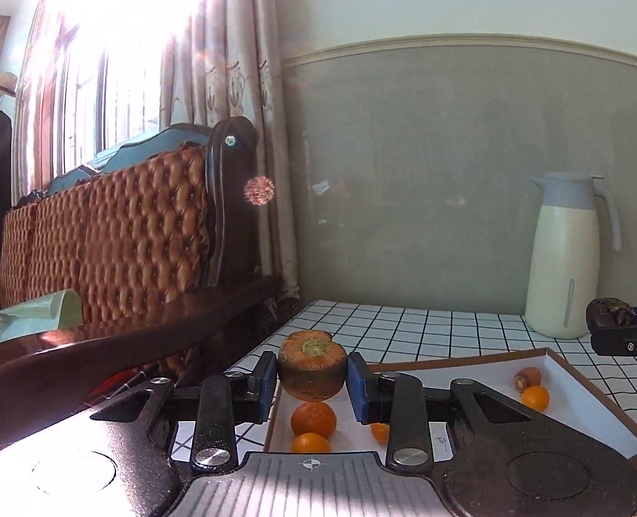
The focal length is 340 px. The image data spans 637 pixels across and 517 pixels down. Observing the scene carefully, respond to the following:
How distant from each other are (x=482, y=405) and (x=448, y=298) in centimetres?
61.3

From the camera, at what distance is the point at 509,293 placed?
597 millimetres

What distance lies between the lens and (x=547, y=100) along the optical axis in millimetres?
498

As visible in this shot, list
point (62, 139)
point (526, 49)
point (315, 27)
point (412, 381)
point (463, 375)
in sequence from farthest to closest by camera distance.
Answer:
point (62, 139) > point (315, 27) > point (526, 49) > point (463, 375) > point (412, 381)

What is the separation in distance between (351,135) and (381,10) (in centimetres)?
32.1

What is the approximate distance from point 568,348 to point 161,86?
3.410ft

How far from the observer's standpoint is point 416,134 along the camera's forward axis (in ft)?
2.043

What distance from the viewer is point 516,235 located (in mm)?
577

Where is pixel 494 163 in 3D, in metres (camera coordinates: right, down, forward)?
(0.340, -0.189, 0.571)

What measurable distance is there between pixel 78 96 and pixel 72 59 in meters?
0.260

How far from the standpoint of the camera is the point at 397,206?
0.666m

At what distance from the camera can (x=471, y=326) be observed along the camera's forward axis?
0.540 metres

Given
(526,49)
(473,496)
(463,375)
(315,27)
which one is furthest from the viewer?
(315,27)

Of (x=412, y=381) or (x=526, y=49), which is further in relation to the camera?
(x=526, y=49)

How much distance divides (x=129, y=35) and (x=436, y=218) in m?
1.426

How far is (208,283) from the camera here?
60.5 centimetres

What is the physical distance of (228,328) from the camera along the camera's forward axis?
58.1 centimetres

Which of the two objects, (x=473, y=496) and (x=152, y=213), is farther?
(x=152, y=213)

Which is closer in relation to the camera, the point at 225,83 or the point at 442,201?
the point at 442,201

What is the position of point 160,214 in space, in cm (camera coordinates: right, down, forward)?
(-33.0, -9.5, 64.8)

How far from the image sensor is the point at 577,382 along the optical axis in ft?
0.890

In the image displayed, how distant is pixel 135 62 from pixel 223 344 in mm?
1217

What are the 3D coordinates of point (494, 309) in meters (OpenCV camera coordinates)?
(0.359, 0.099, 0.614)
